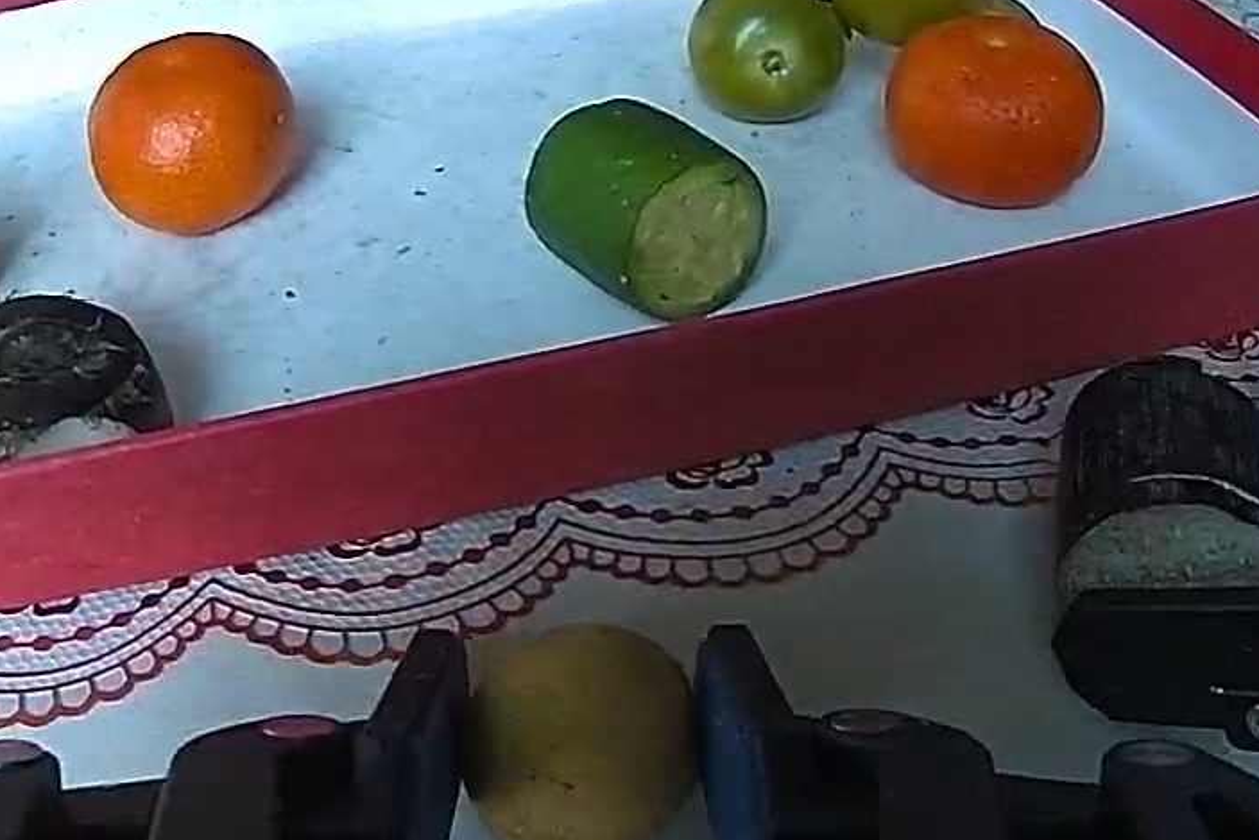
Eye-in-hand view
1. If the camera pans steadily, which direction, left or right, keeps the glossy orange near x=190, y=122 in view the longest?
Left
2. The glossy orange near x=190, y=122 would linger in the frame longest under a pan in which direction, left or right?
Left
